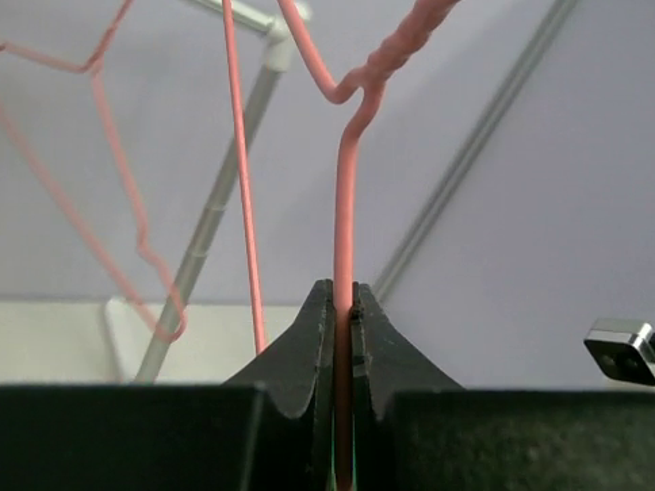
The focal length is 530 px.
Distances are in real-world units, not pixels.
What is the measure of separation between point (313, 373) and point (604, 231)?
91.8cm

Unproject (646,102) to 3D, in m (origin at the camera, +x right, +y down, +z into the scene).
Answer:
(0.528, -0.238, 0.834)

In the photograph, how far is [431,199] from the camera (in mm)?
1115

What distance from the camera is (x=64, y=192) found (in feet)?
2.283

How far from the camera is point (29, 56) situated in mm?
561

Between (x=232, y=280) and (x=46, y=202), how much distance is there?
0.347 metres

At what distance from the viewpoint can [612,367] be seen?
0.364 meters

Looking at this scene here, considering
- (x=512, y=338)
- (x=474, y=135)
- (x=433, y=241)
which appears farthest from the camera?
(x=433, y=241)

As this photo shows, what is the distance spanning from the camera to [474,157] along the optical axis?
1067 mm

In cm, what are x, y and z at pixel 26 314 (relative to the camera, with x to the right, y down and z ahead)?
(-41.3, 9.4, 74.5)

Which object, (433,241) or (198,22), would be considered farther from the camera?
(433,241)

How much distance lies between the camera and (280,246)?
0.968m

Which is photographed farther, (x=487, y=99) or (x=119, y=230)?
(x=487, y=99)

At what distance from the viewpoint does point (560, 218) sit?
36.58 inches

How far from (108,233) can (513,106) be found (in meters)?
0.767

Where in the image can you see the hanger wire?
(344, 211)

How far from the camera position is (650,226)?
817 millimetres

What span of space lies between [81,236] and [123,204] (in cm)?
7.1
